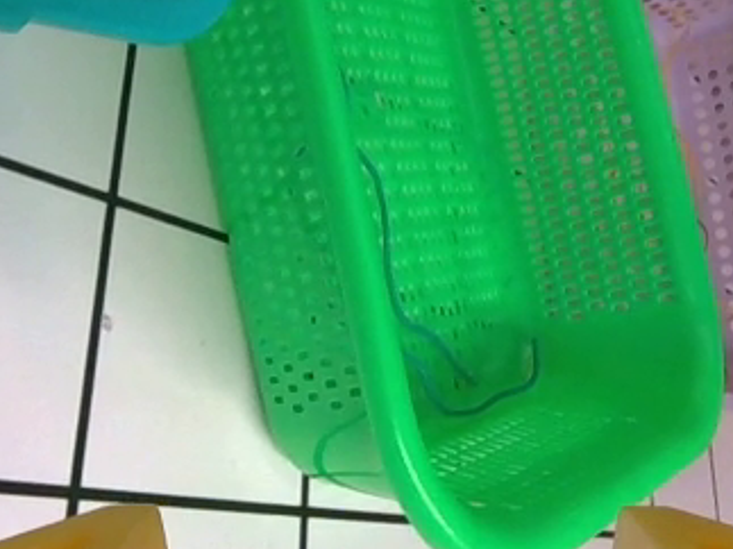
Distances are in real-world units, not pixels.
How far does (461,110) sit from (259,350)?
0.700 feet

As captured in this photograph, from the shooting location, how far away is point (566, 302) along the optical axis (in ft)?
1.585

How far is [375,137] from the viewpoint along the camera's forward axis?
429mm

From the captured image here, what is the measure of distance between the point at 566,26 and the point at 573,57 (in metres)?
0.018

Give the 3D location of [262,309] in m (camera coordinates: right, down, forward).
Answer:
(-0.038, 0.013, 0.332)

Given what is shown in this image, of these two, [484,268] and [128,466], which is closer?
[128,466]

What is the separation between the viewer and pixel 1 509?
269mm

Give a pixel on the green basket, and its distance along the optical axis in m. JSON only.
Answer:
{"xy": [609, 241], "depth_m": 0.470}

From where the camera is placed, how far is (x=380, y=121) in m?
0.434

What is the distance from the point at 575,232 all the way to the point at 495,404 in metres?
0.103

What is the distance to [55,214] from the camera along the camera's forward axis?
300 mm

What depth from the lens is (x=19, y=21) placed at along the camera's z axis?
18.7cm

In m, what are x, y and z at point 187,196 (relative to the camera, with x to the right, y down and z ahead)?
(-0.068, -0.030, 0.343)

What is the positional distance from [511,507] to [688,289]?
0.187 metres

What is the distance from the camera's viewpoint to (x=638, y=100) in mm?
456

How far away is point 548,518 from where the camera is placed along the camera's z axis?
31.1 centimetres

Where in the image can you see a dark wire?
(386,241)

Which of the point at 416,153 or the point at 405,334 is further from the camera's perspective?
the point at 416,153

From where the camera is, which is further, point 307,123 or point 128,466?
point 128,466
